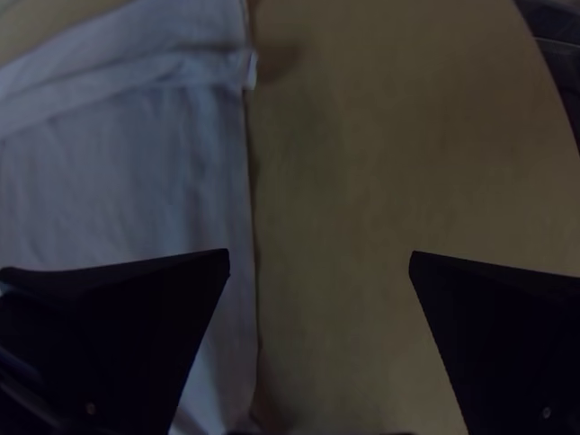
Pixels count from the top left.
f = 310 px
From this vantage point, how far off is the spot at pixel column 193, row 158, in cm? The spot at pixel column 193, row 158 sits about 21.1 cm away.
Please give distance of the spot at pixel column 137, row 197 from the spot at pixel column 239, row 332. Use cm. Roughly 12.0 cm in a straight line.
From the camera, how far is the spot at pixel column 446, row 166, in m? Maybe 0.203 m.
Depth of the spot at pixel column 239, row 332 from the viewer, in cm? Close to 19.8 cm.
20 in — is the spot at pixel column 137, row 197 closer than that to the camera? Yes.
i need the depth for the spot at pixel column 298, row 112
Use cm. I'd say 21.2 cm.
